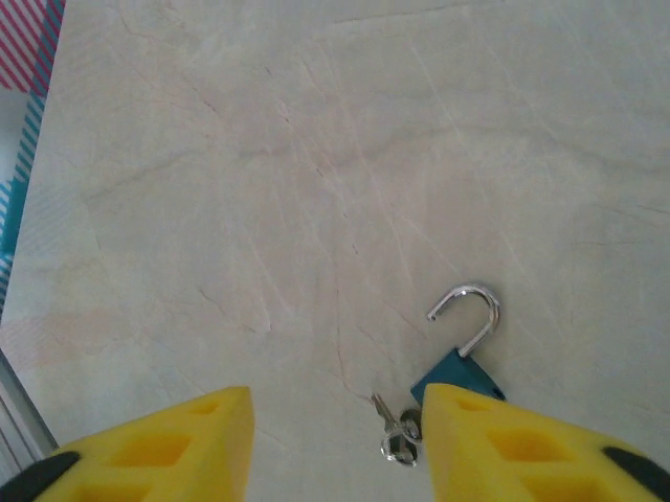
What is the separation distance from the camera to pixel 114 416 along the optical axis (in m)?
0.29

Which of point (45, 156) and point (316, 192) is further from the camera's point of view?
point (45, 156)

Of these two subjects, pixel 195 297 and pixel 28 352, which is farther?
pixel 28 352

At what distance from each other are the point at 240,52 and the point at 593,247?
183 millimetres

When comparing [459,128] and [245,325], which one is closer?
[459,128]

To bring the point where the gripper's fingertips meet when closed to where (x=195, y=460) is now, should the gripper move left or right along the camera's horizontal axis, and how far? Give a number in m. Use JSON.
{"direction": "left", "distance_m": 0.022}

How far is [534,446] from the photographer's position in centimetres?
7.0

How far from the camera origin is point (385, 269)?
170 millimetres

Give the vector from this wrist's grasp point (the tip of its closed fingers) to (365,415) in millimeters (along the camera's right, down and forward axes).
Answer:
(14, 36, 85)

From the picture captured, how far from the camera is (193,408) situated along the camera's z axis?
7.9 cm

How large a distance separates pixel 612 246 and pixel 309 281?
0.12m

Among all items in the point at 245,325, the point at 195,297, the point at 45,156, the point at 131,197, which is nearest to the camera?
the point at 245,325

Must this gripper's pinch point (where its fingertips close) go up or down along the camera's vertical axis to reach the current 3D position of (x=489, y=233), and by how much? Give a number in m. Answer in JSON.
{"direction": "up", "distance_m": 0.042}

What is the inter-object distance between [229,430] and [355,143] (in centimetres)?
13.1

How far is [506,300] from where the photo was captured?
14.5cm

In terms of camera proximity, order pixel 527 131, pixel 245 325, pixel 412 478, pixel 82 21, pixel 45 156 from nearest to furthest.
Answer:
pixel 527 131 → pixel 412 478 → pixel 245 325 → pixel 82 21 → pixel 45 156

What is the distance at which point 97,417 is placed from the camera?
30.1 cm

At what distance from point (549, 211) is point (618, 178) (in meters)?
0.02

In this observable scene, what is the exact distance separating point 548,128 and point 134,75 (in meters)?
0.24

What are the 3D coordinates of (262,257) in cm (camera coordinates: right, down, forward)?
(-3.4, 0.3, 20.7)

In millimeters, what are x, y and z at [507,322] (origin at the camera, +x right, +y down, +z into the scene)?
(63, 25, 145)

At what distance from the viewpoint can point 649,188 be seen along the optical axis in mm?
122

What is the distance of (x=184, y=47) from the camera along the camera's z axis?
234mm

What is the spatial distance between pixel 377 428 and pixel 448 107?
13.4 centimetres

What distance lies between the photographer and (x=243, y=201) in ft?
0.70

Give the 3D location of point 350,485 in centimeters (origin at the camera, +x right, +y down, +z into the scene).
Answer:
(0.9, 10.5, 18.3)

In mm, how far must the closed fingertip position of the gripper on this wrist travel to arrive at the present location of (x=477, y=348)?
79
